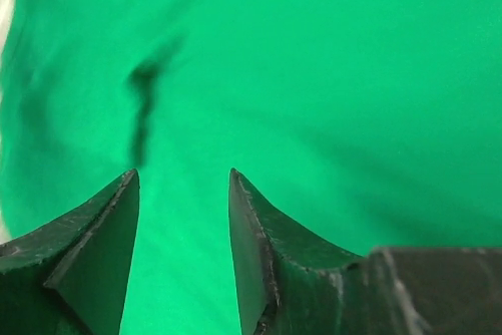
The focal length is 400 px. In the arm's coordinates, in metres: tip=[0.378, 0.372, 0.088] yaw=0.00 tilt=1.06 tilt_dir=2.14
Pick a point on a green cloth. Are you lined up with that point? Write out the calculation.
Green cloth: pixel (312, 43)
Where the gripper would land if it went straight down: (278, 164)
Error right in the picture ~ 0.019 m
Error up in the picture ~ 0.057 m
Picture right, in the arm's axes = (cos(yaw), sin(yaw)) = (cos(0.00), sin(0.00)) = (1.000, 0.000)
Picture up, in the arm's axes = (-sin(yaw), cos(yaw)) = (0.000, 1.000)
Move = error right * picture right + error up * picture up = 0.019 * (1.000, 0.000) + 0.057 * (0.000, 1.000) = (0.019, 0.057) m
New position = tip + move = (0.378, 0.372) + (0.019, 0.057) = (0.397, 0.429) m
Distance to move = sqrt(0.019**2 + 0.057**2) = 0.060 m
Lined up (within 0.02 m)? 0.060 >= 0.02, so no
